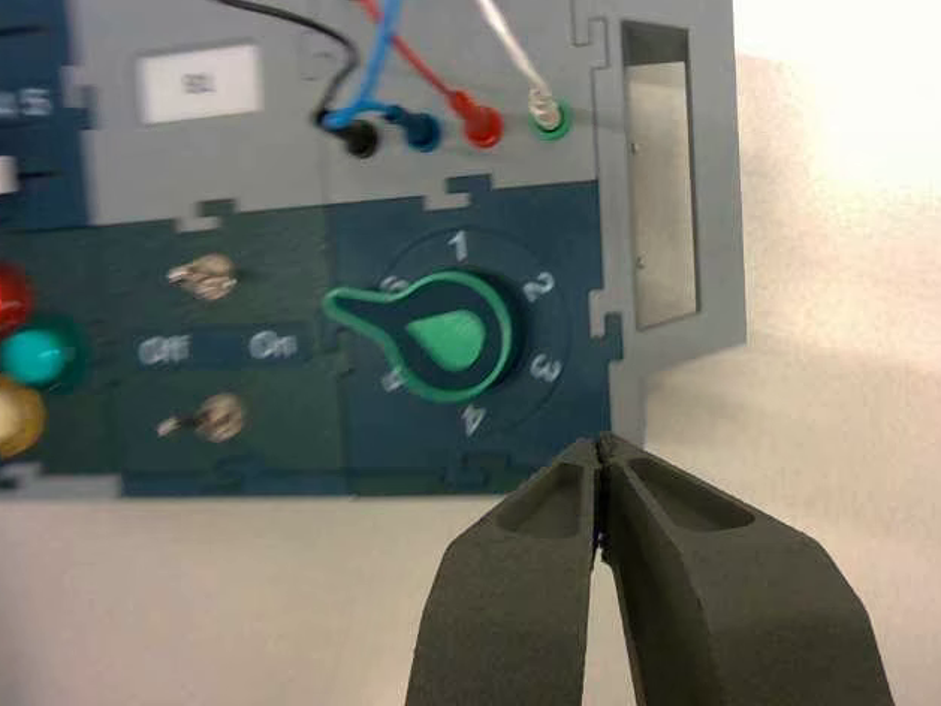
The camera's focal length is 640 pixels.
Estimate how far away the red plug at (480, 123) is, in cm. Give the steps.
Actual size ≈ 2.3 cm
Opposite edges: (451, 94), (497, 141)
Apparent size = √((497 − 451)² + (141 − 94)²) = 66 px
Depth = focal length × actual size / apparent size = 640 × 2.3 / 66 = 22.3 cm
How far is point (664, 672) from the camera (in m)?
0.10
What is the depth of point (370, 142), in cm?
22.8
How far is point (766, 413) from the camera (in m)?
0.29
